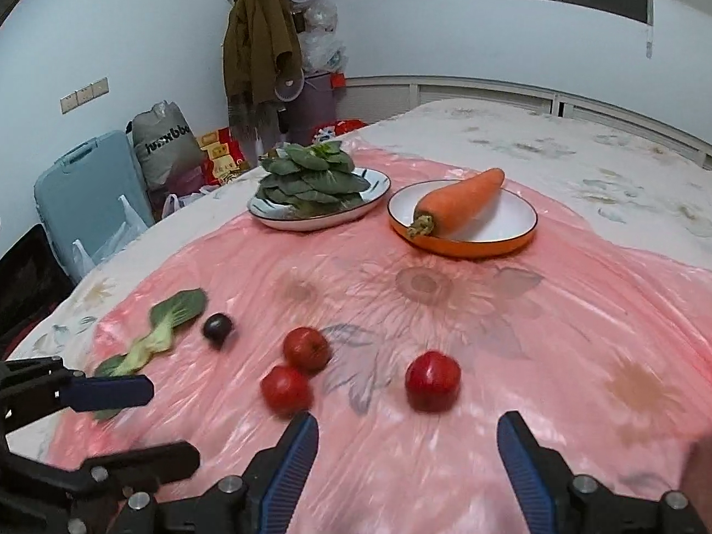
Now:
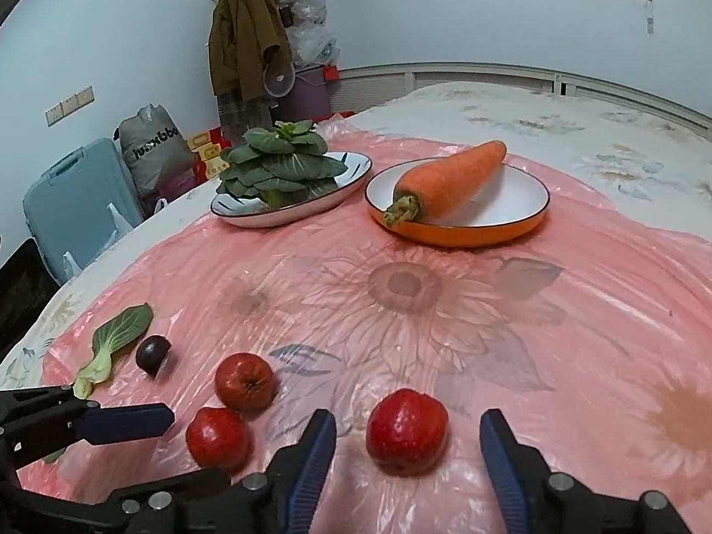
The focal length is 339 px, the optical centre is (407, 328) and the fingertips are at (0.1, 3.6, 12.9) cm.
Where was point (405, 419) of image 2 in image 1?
[434, 369]
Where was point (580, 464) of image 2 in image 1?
[551, 409]
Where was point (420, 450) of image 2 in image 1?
[444, 388]
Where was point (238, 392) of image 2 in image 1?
[306, 354]
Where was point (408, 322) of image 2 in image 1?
[427, 311]
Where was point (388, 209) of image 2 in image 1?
[412, 225]
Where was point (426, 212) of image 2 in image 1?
[439, 229]
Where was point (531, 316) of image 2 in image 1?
[518, 310]
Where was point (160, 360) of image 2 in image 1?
[226, 333]
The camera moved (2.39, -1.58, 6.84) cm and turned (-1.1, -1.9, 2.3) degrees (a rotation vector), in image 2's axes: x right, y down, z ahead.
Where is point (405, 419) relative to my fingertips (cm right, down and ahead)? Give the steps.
Same point in image 1: (434, 369)
Lens distortion: small
Without the rotation = (434, 369) rotated by (1.1, 1.9, -2.3) degrees = (447, 361)
Disparity in y = 361 − 419 = -58 px
Pixels from centre = 361 − 328 = 33 px
Depth = (focal length × move down − pixels from centre × move ahead) / disparity = (339 × (-1.58) − 33 × 6.84) / (-58) = (-535.62 − 225.72) / (-58) = -761.34 / (-58) = 13.1 cm
Right of the camera = (x − centre x) × depth / focal length = (405 − 407) × 13.1 / 339 = -0.1 cm
Down from the camera = (y − centre y) × depth / focal length = (419 − 328) × 13.1 / 339 = 3.5 cm
From the fingertips = (right, down, depth) − fingertips = (-0.1, 3.5, 13.1) − (0.1, 3.6, 12.9) = (-0.2, -0.1, 0.2) cm
Between the fingers? yes
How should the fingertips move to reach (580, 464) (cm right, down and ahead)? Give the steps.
Same point in image 1: (551, 409)
Lens distortion: too large to triangulate
Estimated depth ≈ 12.7 cm
Right of the camera ≈ 7.7 cm
Down from the camera ≈ 6.0 cm
From the fingertips = (right, down, depth) − fingertips = (7.7, 6.0, 12.7) − (0.1, 3.6, 12.9) = (7.6, 2.4, -0.2) cm
Between the fingers? no
